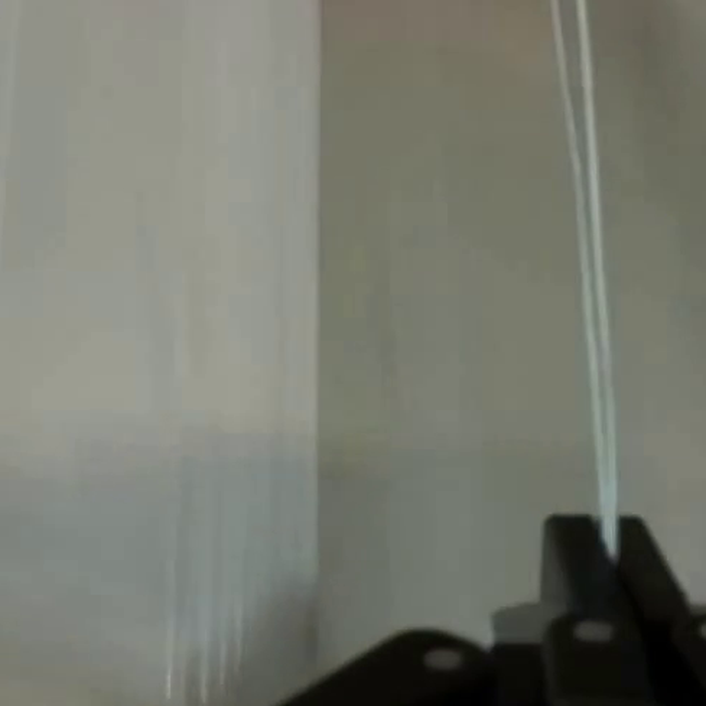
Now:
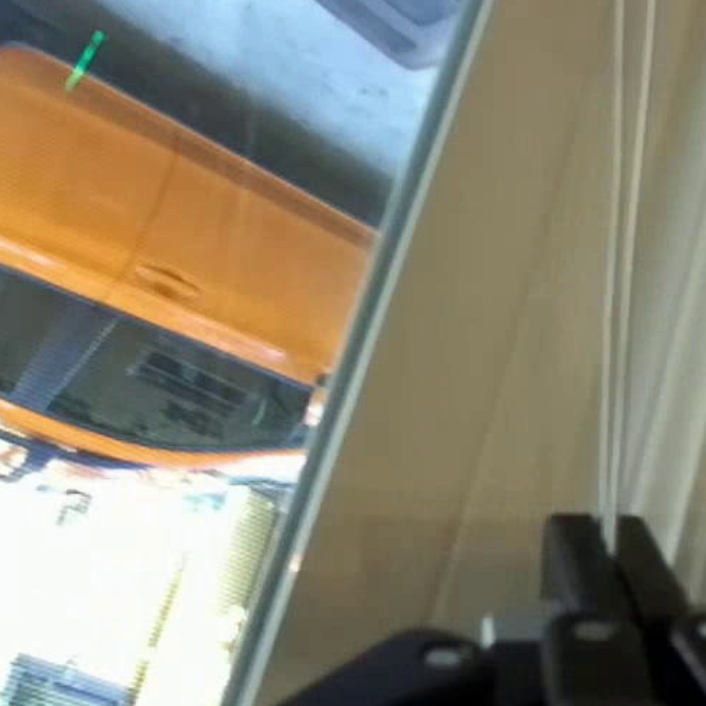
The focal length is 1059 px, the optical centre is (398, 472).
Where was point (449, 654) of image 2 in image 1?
on the gripper
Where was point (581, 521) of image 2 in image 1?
on the gripper
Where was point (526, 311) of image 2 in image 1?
out of view
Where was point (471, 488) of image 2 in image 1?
out of view
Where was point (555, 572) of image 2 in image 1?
on the gripper
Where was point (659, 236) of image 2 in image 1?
out of view
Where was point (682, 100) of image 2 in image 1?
out of view
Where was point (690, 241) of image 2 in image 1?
out of view
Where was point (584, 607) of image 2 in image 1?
on the gripper
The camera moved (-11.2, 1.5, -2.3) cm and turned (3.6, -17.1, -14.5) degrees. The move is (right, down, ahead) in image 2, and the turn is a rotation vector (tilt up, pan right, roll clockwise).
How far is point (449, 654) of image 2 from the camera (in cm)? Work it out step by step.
In image 1: it moves with the camera, so can't triangulate
Depth ≈ 11.9 cm
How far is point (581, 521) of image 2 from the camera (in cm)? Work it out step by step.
In image 1: it moves with the camera, so can't triangulate
Depth ≈ 16.3 cm
